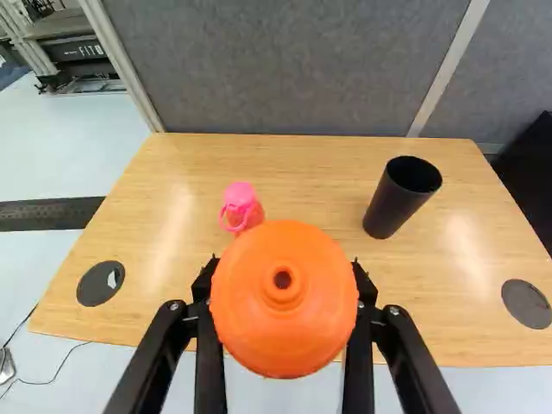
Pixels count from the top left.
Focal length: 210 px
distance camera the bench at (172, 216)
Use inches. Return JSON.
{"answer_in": 19.8}
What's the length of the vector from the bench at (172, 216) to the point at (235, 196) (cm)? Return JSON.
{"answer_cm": 27.4}
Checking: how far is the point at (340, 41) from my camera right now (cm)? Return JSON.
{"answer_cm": 49.6}
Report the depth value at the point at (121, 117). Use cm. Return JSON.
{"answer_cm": 204.0}
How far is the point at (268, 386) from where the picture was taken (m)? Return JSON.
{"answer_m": 0.853}
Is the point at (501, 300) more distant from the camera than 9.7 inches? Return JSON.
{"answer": true}
